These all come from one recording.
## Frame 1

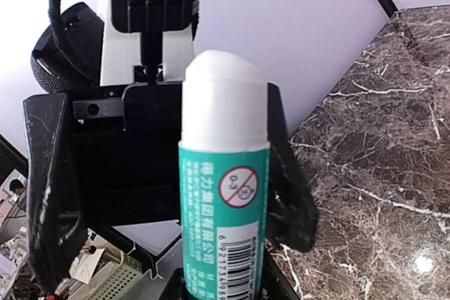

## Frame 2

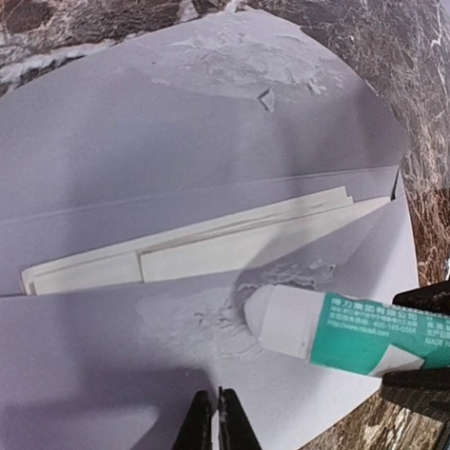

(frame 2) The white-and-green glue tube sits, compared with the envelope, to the right in the photo.
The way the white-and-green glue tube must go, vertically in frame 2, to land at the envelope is up.
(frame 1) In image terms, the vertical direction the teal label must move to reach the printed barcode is down.
